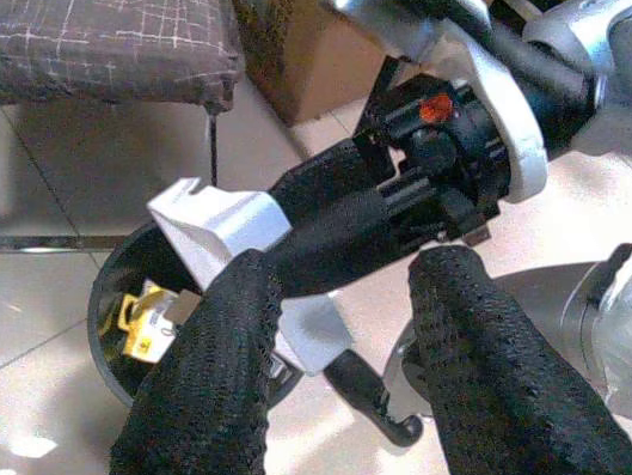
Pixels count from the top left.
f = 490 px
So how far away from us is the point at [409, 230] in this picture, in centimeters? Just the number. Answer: 17.5
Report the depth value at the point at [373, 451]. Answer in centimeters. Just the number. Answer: 73.7
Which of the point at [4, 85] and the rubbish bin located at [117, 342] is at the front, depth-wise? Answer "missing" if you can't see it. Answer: point at [4, 85]
